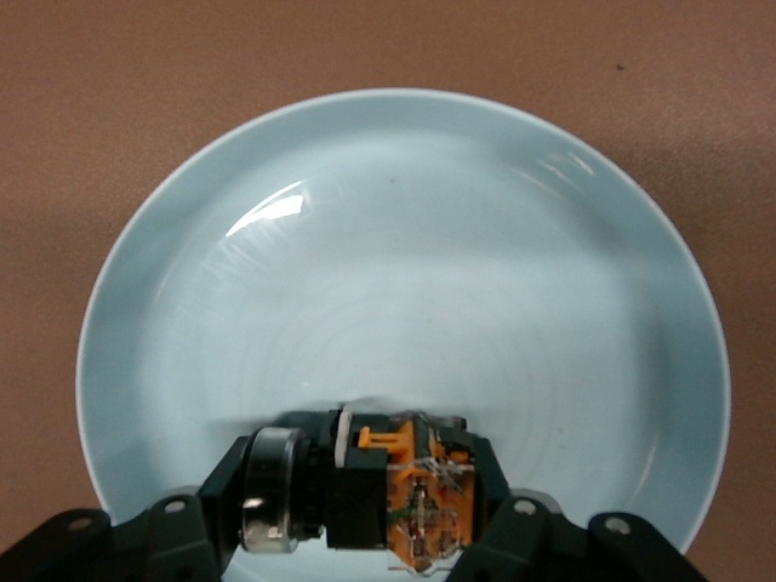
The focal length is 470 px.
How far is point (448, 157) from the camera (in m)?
0.130
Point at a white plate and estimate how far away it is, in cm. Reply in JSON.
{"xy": [429, 251], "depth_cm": 13.8}
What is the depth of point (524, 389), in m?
0.145
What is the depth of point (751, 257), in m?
0.140
